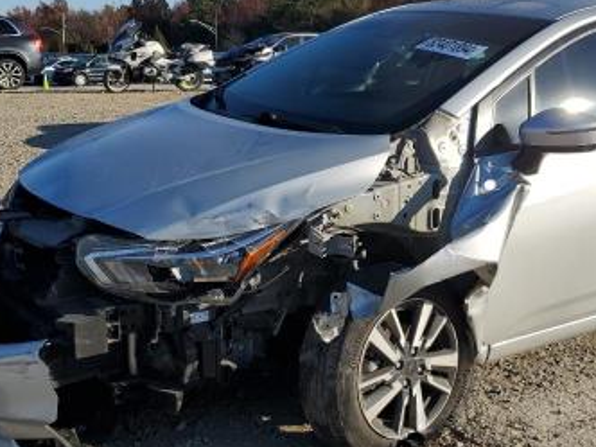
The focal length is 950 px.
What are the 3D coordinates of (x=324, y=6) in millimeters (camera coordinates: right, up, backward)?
(2079, 17110, -75239)

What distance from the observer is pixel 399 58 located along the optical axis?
4.25 meters

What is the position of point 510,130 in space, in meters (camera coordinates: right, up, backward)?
(0.85, 0.38, -3.76)

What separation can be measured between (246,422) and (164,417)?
0.34m

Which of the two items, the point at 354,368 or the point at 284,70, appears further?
the point at 284,70

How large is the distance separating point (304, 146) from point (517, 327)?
44.3 inches

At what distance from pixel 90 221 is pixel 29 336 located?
0.44 meters

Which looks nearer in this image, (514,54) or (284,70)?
(514,54)

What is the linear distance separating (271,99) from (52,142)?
318 inches

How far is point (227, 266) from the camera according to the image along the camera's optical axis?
3205mm

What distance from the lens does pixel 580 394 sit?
405cm

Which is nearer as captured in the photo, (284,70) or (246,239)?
(246,239)

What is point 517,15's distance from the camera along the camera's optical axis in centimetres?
426

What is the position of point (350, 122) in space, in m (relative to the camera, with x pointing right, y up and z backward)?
(0.21, 0.40, -3.82)

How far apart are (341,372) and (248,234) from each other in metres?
0.57

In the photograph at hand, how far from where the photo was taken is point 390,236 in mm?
3534

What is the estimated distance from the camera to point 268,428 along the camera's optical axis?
379cm

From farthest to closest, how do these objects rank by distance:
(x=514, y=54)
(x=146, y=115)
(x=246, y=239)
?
(x=146, y=115) → (x=514, y=54) → (x=246, y=239)

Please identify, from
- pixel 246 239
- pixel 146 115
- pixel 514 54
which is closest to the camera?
pixel 246 239

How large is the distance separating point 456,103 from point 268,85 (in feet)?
3.91

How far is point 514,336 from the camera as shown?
149 inches

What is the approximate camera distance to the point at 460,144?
3633 millimetres

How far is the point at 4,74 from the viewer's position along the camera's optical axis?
2136 centimetres
